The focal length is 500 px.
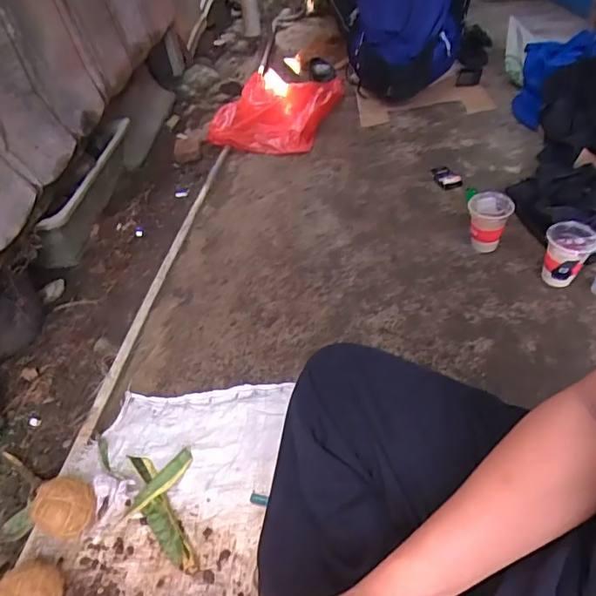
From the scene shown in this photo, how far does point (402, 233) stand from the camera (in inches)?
49.76

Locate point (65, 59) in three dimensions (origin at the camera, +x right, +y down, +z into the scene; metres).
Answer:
(-0.463, -0.475, 0.988)

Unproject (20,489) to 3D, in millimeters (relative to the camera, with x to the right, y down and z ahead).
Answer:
(-452, 312, 808)

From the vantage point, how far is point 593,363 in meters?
0.91

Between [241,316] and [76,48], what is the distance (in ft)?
2.12

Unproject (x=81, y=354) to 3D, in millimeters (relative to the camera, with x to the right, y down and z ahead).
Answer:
(-448, 116, 1024)

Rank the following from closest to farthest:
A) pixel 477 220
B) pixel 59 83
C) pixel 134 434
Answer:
pixel 134 434
pixel 59 83
pixel 477 220

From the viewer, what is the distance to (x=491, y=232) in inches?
43.91

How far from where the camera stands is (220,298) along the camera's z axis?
1.13m

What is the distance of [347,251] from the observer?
47.53 inches

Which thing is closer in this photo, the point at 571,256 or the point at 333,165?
the point at 571,256

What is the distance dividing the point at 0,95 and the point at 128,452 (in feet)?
2.12

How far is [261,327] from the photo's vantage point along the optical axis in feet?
3.43

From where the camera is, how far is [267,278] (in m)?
1.16

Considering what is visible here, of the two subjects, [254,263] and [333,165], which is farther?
[333,165]

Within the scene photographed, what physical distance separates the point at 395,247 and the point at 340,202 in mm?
267

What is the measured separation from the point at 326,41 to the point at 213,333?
1464mm

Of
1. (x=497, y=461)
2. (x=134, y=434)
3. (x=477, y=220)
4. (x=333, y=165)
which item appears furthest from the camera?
(x=333, y=165)

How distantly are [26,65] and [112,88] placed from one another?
291 mm

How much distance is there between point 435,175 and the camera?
1472 millimetres

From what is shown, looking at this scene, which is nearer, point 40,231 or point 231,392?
point 231,392

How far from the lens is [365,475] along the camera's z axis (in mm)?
521

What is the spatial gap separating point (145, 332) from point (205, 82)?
1.09m
